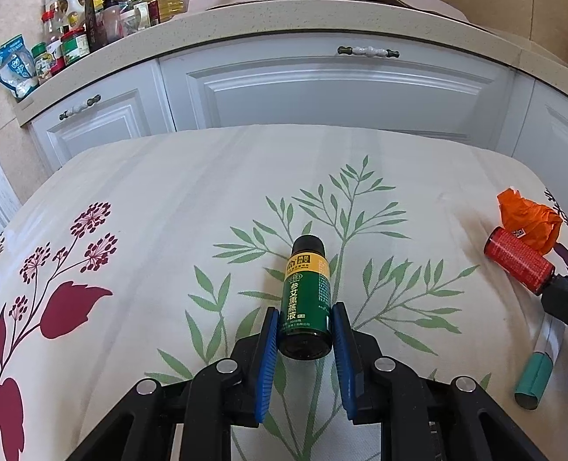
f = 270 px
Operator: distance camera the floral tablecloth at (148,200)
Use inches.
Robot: 9.2 in
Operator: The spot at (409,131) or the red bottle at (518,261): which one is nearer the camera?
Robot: The red bottle at (518,261)
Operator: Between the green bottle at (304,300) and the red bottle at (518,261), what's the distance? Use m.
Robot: 0.143 m
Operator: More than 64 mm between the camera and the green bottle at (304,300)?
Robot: Yes
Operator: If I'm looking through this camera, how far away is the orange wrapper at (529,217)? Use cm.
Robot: 12.5 cm
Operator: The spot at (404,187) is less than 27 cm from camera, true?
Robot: Yes
